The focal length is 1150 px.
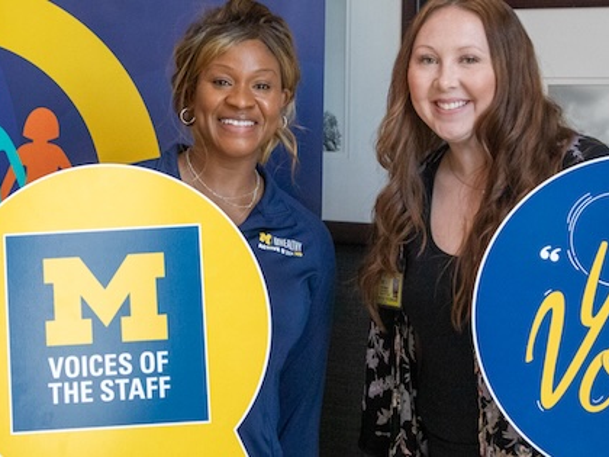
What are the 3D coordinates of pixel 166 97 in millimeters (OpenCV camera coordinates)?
(-301, -284, 2480)

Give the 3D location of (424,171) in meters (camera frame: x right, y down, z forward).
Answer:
(0.20, -0.10, 1.98)

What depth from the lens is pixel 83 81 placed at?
8.12ft

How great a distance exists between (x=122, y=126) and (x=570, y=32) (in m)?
0.95

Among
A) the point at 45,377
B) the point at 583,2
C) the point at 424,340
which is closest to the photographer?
the point at 45,377

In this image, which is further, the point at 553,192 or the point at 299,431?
the point at 299,431

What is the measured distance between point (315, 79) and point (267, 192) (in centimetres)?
44

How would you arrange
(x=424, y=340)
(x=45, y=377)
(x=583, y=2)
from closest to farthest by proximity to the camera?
1. (x=45, y=377)
2. (x=424, y=340)
3. (x=583, y=2)

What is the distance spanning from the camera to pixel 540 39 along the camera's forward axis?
90.4 inches

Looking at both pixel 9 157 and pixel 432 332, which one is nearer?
pixel 432 332

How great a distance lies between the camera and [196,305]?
5.41 feet

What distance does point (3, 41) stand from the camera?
2469mm

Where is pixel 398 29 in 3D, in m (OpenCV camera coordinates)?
(0.20, -0.42, 2.42)

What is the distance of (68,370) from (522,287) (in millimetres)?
652

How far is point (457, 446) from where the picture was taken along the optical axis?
1883mm

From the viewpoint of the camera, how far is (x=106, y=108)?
8.13ft

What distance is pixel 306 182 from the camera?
245 cm

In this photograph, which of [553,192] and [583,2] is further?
[583,2]

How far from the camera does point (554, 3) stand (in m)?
2.28

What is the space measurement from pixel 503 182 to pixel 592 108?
0.57 meters

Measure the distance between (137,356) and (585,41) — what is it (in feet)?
3.80

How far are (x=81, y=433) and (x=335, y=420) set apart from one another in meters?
1.00

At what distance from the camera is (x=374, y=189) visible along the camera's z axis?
253cm
